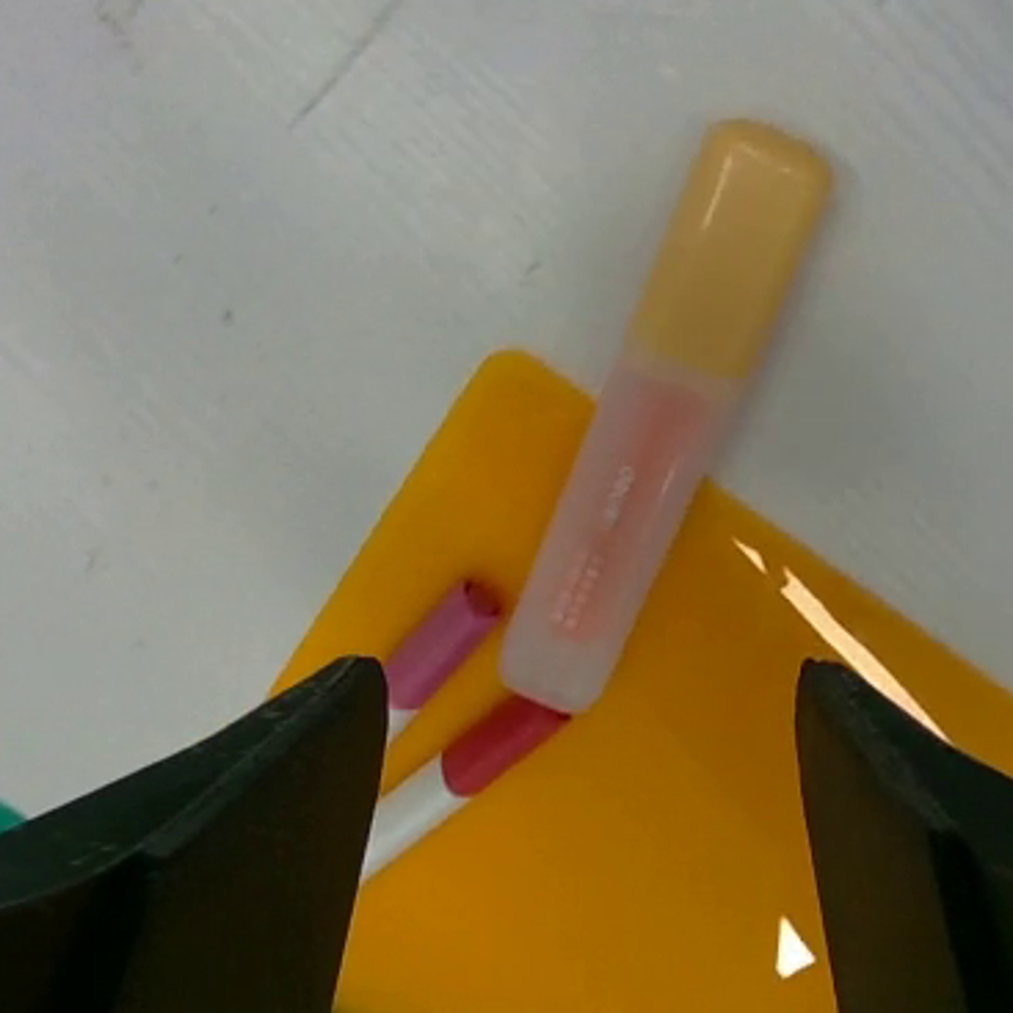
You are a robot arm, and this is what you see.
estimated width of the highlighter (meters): 0.024
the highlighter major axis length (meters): 0.116
